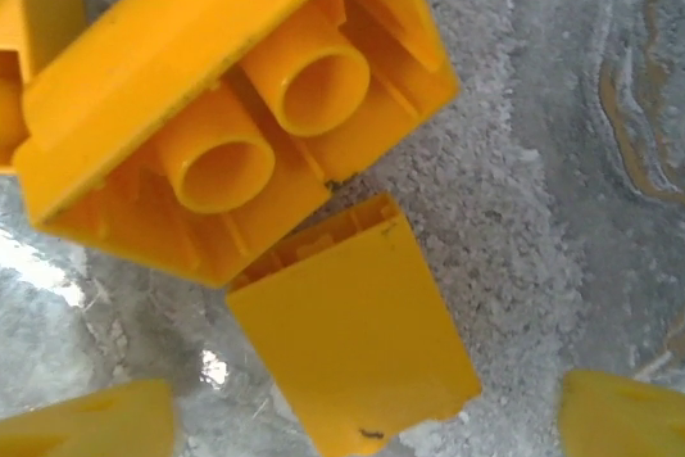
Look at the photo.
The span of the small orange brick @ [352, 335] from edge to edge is 31 millimeters.
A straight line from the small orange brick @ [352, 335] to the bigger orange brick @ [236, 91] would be 43 millimeters long.
